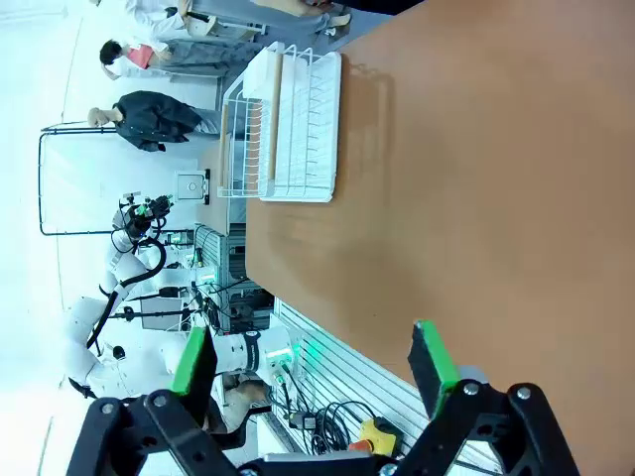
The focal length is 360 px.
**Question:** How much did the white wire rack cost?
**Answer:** I can't tell from the photo what the rack cost.

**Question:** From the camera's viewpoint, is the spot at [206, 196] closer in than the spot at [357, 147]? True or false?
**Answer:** false

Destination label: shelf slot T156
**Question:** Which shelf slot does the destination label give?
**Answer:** Slot T156.

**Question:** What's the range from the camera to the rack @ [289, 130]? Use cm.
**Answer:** 89.1

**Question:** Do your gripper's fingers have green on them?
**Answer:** Yes, they do.

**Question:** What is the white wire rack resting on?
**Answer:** The brown tabletop.

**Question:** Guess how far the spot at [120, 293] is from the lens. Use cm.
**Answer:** 105.1

